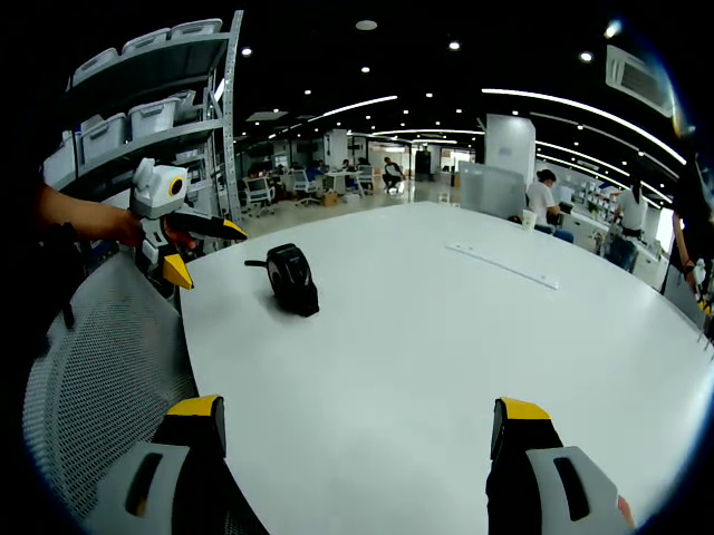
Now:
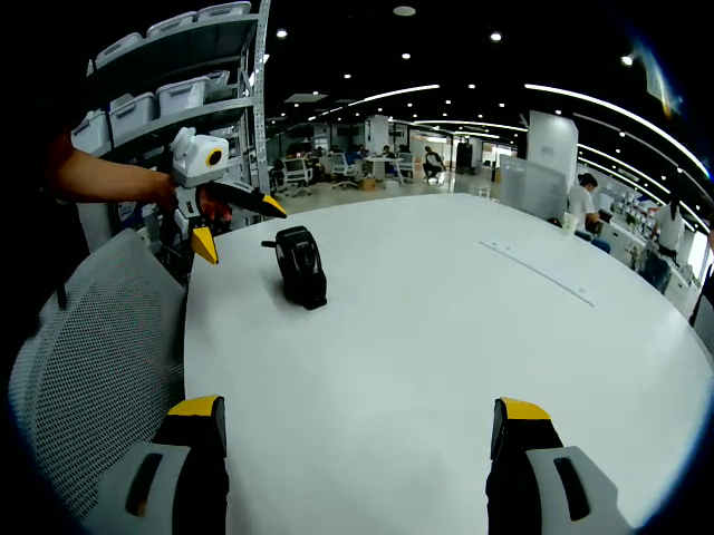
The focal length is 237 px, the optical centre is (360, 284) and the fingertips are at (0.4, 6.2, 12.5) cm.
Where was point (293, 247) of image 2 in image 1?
[288, 263]
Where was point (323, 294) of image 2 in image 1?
[316, 303]
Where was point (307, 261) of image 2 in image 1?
[301, 274]
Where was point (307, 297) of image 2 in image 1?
[302, 305]
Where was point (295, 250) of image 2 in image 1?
[289, 264]
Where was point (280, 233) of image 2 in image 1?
[272, 251]
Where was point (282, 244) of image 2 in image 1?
[276, 260]
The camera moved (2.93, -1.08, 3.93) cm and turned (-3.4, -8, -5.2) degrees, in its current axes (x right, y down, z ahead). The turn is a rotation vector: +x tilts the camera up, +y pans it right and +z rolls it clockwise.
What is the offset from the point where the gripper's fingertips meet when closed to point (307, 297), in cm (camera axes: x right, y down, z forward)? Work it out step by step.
Same point in image 1: (302, 305)
Lens distortion: small
Without the rotation = (302, 305) rotated by (3.4, 8, 5.2) degrees = (335, 287)
Shift in x = 335 - 307 = 28 px
Pixels from centre = 335 - 360 = -25 px
Depth = (focal length * move right - pixels from centre * move ahead) / shift = (237 * 2.93 - (-25) * 3.93) / 28 = (694.41 - (-98.25)) / 28 = 792.66 / 28 = 28.3 cm
Right of the camera = (x - centre x) * depth / focal length = (307 - 360) * 28.3 / 237 = -6.3 cm
Down from the camera = (y - centre y) * depth / focal length = (297 - 284) * 28.3 / 237 = 1.6 cm
Offset = (right, down, depth) - fingertips = (-6.3, 1.6, 28.3) - (0.4, 6.2, 12.5) = (-6.7, -4.6, 15.8) cm
Would the fingertips close on that exact spot? no
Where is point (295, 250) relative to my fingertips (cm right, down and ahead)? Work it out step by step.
Same point in image 1: (289, 264)
Lens distortion: small
Without the rotation = (289, 264) rotated by (3.4, 8, 5.2) degrees = (326, 246)
Shift in x = 326 - 295 = 31 px
Pixels from centre = 326 - 360 = -34 px
Depth = (focal length * move right - pixels from centre * move ahead) / shift = (237 * 2.93 - (-34) * 3.93) / 31 = (694.41 - (-133.62)) / 31 = 828.03 / 31 = 26.7 cm
Right of the camera: about -7.6 cm
Down from the camera: about -4.0 cm
Offset = (right, down, depth) - fingertips = (-7.6, -4.0, 26.7) - (0.4, 6.2, 12.5) = (-8.0, -10.2, 14.2) cm
Would the fingertips close on that exact spot? no
